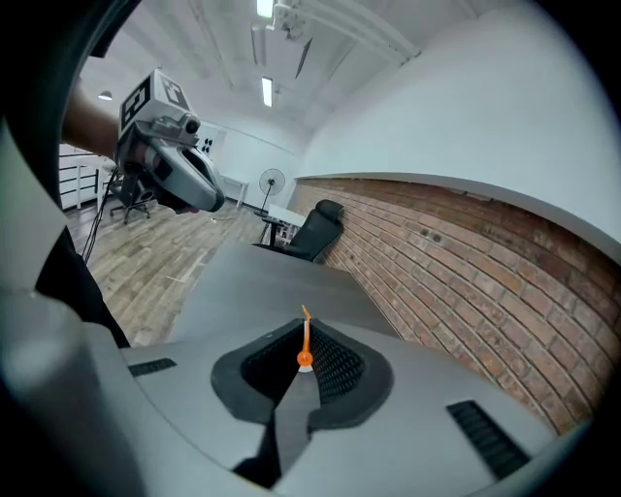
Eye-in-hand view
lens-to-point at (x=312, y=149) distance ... 281 cm.
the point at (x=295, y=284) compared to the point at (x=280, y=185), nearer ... The point at (x=295, y=284).
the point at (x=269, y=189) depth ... 393 cm.
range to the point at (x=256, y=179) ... 388 cm.
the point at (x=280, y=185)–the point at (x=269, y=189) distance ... 35 cm.
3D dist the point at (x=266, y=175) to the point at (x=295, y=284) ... 404 cm.
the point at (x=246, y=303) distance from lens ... 40 cm.
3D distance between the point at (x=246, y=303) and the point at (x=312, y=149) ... 332 cm.
